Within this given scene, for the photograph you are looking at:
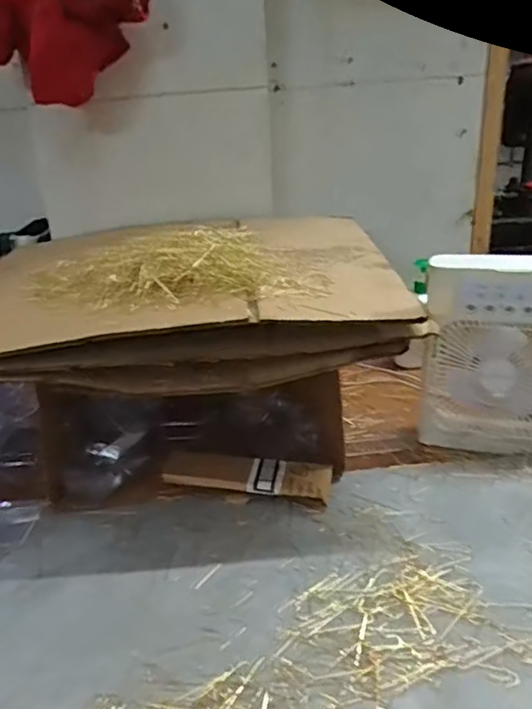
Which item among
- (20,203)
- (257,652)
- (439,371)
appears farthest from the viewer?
(20,203)

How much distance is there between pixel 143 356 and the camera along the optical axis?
1.953 feet

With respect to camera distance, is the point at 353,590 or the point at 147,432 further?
the point at 147,432

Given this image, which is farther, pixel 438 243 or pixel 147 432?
pixel 438 243

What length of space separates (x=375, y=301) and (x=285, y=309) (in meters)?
0.102

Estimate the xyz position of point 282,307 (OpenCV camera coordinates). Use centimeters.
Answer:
(1.6, -4.8, 59.5)

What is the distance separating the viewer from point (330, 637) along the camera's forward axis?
506 millimetres

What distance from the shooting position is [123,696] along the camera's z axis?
453 mm

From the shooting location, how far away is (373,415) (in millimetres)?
901

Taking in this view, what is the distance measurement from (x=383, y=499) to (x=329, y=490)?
0.210 feet

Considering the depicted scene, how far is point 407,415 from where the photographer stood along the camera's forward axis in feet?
2.982

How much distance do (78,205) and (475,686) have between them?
77.8 centimetres

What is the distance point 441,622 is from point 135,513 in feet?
1.100

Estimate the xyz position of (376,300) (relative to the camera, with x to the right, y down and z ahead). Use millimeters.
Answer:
(116, -57, 625)

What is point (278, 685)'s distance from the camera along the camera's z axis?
461mm

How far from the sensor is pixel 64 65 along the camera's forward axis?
703mm

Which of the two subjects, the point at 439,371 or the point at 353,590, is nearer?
the point at 353,590

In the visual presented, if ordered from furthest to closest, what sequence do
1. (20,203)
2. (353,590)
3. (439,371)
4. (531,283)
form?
(20,203) > (439,371) > (531,283) > (353,590)

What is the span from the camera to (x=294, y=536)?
625 millimetres

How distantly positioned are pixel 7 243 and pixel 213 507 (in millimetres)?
544

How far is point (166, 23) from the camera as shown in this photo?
2.577ft

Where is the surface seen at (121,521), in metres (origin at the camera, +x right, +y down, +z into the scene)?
(-0.164, 0.189, 0.643)

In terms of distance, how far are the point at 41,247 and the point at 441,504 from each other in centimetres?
66.5
